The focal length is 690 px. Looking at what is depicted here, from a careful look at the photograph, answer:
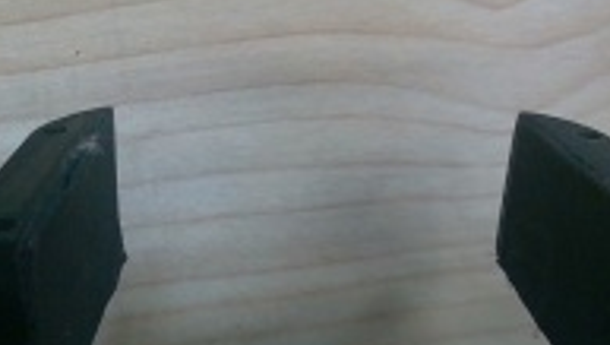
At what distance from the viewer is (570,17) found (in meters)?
0.150

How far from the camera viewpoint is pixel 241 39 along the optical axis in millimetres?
137

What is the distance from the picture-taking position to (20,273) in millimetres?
67

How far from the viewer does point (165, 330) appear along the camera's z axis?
4.51 inches

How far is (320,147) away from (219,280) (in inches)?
1.25

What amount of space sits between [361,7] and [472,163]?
0.040 meters

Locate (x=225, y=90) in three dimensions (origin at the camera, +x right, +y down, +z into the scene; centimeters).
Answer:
(-1.6, -1.6, 13.3)

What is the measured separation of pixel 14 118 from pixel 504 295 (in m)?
0.095

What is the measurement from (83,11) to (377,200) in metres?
0.070

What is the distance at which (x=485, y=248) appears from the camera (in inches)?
5.01

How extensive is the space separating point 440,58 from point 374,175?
0.030 meters

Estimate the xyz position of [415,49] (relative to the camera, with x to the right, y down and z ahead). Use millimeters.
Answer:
(22, -25, 142)

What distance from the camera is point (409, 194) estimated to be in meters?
0.130

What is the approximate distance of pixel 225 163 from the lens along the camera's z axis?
0.417 feet

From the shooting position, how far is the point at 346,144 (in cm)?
13.2

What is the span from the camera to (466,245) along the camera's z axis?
0.127m

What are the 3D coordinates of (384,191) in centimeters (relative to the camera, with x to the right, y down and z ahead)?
(1.4, 0.3, 12.9)
